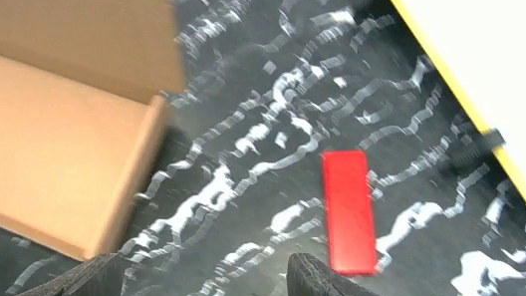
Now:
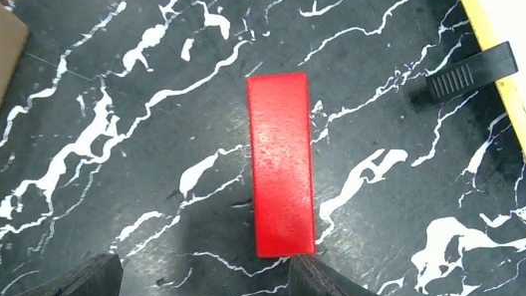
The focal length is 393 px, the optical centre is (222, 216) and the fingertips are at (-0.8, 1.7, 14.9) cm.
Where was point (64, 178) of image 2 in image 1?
[190, 220]
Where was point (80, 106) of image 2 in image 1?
[203, 171]
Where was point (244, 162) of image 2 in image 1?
[321, 211]
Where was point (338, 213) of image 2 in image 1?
[392, 248]
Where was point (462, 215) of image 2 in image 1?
[487, 250]
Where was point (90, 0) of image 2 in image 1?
[215, 110]
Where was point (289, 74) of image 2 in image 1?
[351, 151]
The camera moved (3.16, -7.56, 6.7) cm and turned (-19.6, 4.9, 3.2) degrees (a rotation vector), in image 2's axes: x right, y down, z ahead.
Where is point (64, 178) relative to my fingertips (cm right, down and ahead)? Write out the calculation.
Same point in image 1: (190, 220)
Lens distortion: small
With the camera's turn undone = (190, 220) rotated by (19.6, -4.9, -3.2) degrees = (149, 83)
Shift in y = 83 - 178 = -95 px
Pixels from centre = 83 - 216 = -133 px
Depth = (focal length · move down - pixels from centre · move ahead) / shift = (393 · (-7.56) - (-133) · 6.7) / (-95) = (-2971.08 - (-891.1)) / (-95) = -2079.98 / (-95) = 21.9 cm
Right of the camera = (x - centre x) · depth / focal length = (64 - 222) · 21.9 / 393 = -8.8 cm
Down from the camera = (y - centre y) · depth / focal length = (178 - 216) · 21.9 / 393 = -2.1 cm
From the fingertips = (right, down, depth) - fingertips = (-8.8, -2.1, 21.9) - (-0.8, 1.7, 14.9) = (-8.0, -3.8, 7.0) cm
If I closed now, would that point be between the fingertips? no
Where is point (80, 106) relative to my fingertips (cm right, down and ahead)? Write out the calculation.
Same point in image 1: (203, 171)
Lens distortion: small
With the camera's turn undone = (203, 171) rotated by (19.6, -4.9, -3.2) degrees = (158, 24)
Shift in y = 24 - 106 = -82 px
Pixels from centre = 24 - 216 = -192 px
Depth = (focal length · move down - pixels from centre · move ahead) / shift = (393 · (-7.56) - (-192) · 6.7) / (-82) = (-2971.08 - (-1286.4)) / (-82) = -1684.68 / (-82) = 20.5 cm
Right of the camera = (x - centre x) · depth / focal length = (80 - 222) · 20.5 / 393 = -7.4 cm
Down from the camera = (y - centre y) · depth / focal length = (106 - 216) · 20.5 / 393 = -5.7 cm
From the fingertips = (right, down, depth) - fingertips = (-7.4, -5.7, 20.5) - (-0.8, 1.7, 14.9) = (-6.6, -7.4, 5.6) cm
If I closed now, would that point be between the fingertips? no
